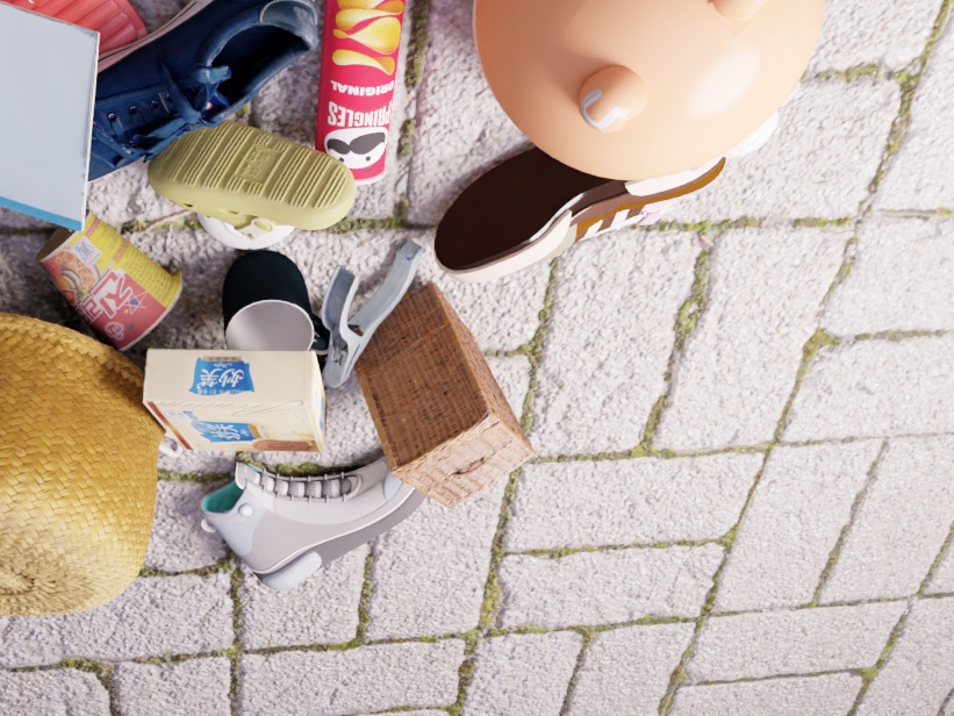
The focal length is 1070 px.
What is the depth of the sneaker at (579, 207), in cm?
102.7
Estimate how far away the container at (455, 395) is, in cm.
107.3
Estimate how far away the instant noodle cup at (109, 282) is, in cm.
99.9
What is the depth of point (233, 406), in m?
1.01
